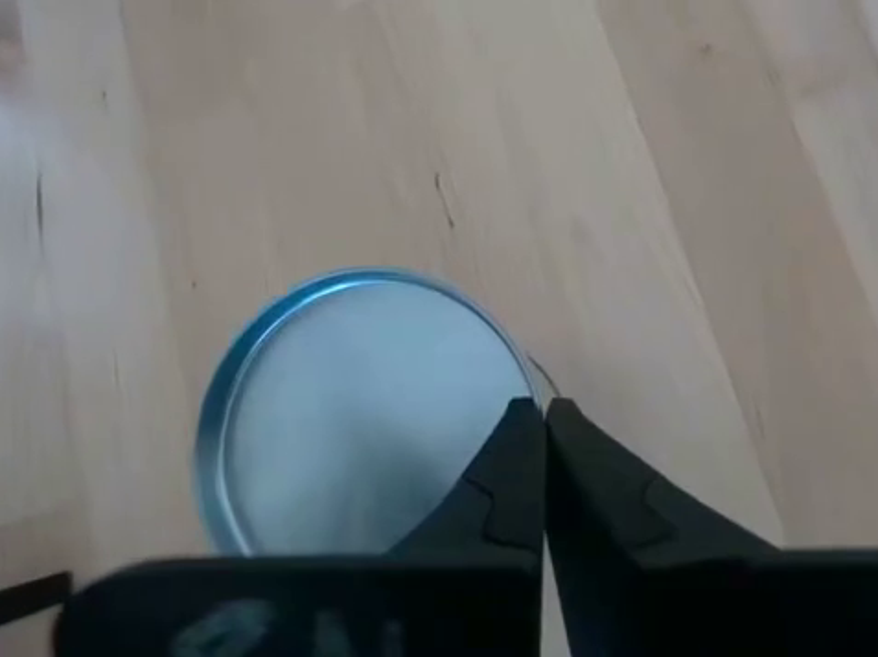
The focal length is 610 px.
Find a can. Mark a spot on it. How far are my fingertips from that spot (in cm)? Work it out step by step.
Where the fingertips would meet: at (550, 432), depth ≈ 10.9 cm
Can: at (369, 378), depth ≈ 12.3 cm
Forward = object depth - fingertip depth = 12.3 - 10.9 = 1.4 cm
Right of the fingertips ≈ -3.6 cm
Down from the fingertips ≈ -0.9 cm
Distance = sqrt(forward^2 + right^2 + down^2) = sqrt(1.4^2 + (-3.6)^2 + (-0.9)^2) = 4.0 cm
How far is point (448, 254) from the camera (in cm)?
21.2
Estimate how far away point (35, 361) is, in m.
0.234
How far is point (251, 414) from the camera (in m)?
0.125
